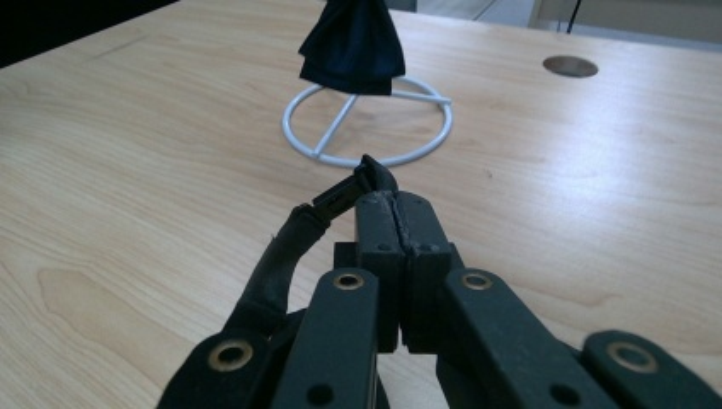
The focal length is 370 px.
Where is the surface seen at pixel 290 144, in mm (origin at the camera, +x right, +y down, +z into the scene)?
(-53, -46, 282)

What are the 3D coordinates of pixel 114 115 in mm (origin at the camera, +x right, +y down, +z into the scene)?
(-218, -79, 327)

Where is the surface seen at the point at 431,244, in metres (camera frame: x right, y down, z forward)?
(0.016, 0.009, 0.081)

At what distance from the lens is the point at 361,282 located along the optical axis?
0.071 m

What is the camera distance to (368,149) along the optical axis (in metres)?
0.274

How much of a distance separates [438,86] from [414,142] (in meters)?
0.092

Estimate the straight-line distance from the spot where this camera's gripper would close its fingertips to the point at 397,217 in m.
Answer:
0.017

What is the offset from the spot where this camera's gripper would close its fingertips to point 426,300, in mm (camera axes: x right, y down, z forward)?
(6, 14, -32)

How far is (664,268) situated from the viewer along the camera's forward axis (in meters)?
0.192

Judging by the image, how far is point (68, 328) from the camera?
0.594 ft

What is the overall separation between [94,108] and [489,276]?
0.391 metres

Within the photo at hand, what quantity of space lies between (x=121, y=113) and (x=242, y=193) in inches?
6.87

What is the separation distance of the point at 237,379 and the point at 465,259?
16.7cm

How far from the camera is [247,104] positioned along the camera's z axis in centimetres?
32.8

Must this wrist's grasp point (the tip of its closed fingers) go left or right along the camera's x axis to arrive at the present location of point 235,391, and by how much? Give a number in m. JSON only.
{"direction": "left", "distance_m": 0.026}

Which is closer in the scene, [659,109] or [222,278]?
[222,278]

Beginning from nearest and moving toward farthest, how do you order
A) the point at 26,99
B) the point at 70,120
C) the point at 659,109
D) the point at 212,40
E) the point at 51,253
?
the point at 51,253, the point at 659,109, the point at 70,120, the point at 26,99, the point at 212,40

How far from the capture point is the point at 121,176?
26.5cm

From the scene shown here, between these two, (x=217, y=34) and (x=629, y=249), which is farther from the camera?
(x=217, y=34)

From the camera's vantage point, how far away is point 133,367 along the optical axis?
166mm

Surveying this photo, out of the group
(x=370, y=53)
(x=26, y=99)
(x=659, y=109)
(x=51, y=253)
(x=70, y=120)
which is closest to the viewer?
(x=370, y=53)

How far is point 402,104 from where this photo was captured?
31.6 centimetres

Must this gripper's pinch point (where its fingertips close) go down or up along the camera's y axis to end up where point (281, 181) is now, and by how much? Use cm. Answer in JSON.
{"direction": "up", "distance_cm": 2.2}

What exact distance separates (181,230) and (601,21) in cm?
149.8

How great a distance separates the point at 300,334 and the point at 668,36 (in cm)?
159.7

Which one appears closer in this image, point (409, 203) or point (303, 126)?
point (409, 203)

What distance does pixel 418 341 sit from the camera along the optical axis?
82 millimetres
